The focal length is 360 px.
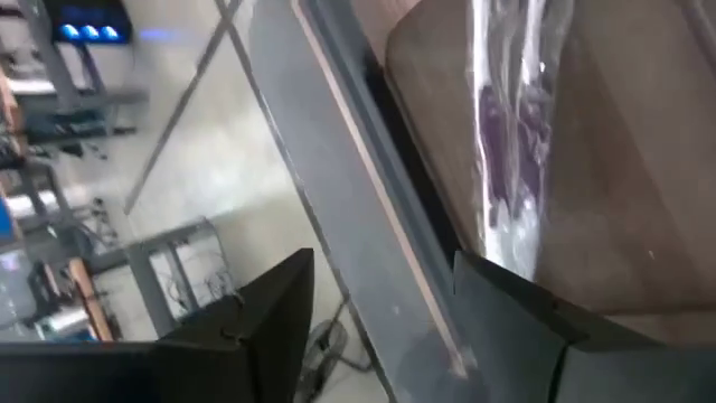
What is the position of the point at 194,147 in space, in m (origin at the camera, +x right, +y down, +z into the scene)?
(-1.190, -0.411, 2.581)

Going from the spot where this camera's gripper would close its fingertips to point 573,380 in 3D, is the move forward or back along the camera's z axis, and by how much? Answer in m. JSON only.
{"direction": "back", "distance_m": 0.056}

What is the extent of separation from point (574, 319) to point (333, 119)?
0.14 metres

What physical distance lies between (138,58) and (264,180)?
178.1 centimetres

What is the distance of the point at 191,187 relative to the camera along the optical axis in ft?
9.25

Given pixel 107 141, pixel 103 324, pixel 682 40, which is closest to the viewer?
pixel 682 40

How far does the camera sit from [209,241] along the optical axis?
2818 millimetres

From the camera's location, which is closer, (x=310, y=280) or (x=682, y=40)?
(x=310, y=280)

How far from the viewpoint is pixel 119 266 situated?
2.48 metres

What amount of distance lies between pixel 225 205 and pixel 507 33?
2545mm

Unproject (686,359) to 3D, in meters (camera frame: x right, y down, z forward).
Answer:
(0.034, 0.016, 0.037)

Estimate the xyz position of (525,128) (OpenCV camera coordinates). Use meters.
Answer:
(0.069, -0.032, 0.152)

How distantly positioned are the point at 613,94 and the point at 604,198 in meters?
0.04

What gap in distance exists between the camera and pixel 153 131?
305.5 centimetres

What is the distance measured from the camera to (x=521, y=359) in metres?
0.07

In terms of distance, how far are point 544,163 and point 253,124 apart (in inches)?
77.19

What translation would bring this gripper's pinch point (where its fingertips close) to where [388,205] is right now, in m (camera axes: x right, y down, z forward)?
(0.005, -0.019, 0.087)

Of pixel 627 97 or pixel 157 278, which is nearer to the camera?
pixel 627 97

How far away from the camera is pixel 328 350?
1.55 metres

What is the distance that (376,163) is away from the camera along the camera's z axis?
7.68 inches

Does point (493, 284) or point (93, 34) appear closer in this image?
point (493, 284)

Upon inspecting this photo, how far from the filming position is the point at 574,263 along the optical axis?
16.6cm

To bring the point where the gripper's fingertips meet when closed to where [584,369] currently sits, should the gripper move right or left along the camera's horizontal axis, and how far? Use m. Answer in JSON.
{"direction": "right", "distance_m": 0.022}

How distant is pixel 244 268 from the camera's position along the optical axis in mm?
2545

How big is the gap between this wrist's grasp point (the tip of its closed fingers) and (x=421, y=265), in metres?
0.09

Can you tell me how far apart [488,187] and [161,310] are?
8.607ft

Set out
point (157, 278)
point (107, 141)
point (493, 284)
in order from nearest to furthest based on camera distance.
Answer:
1. point (493, 284)
2. point (157, 278)
3. point (107, 141)
